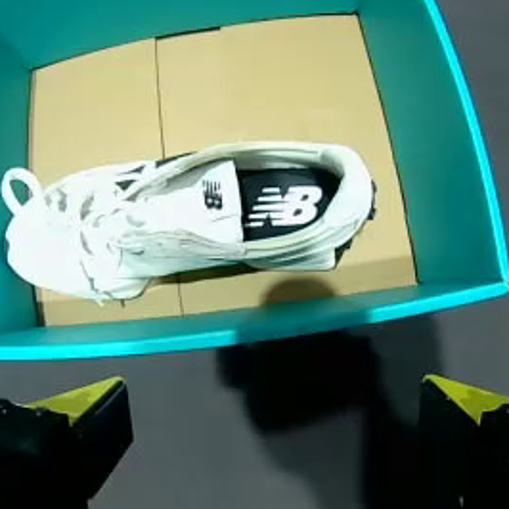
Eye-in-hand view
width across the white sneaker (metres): 0.074
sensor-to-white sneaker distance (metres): 0.251
